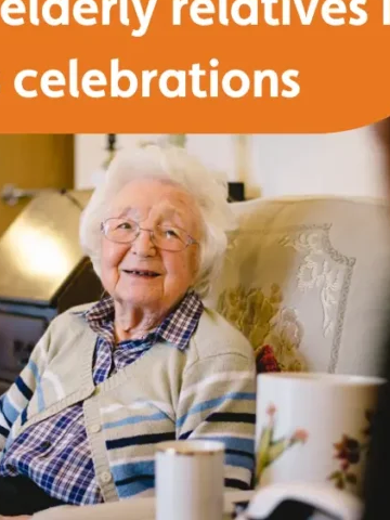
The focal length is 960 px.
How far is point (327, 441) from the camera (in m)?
0.95
